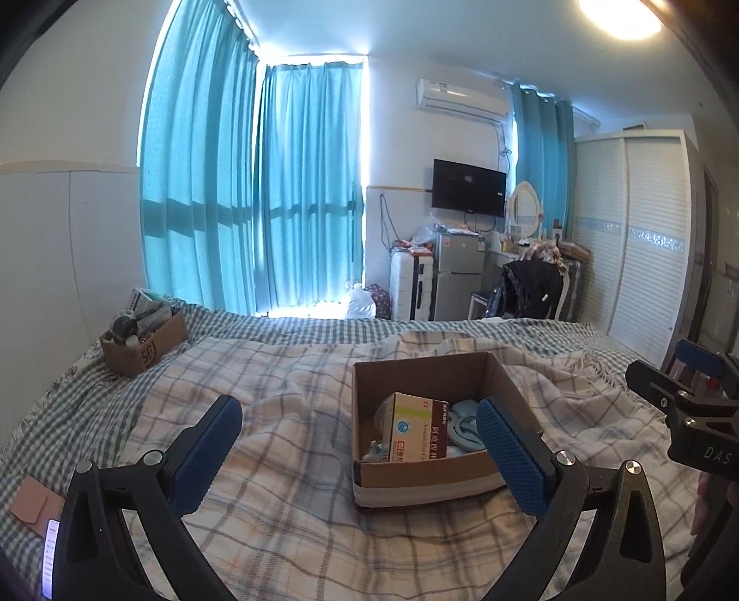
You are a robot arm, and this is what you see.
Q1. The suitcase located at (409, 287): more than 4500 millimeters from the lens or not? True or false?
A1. false

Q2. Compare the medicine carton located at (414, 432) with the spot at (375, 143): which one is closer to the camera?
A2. medicine carton located at (414, 432)

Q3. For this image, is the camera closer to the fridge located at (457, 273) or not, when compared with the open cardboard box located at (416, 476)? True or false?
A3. false

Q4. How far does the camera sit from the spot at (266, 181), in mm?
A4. 2174

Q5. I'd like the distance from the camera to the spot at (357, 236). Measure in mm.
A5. 2471

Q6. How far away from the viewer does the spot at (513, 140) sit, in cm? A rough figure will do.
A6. 206

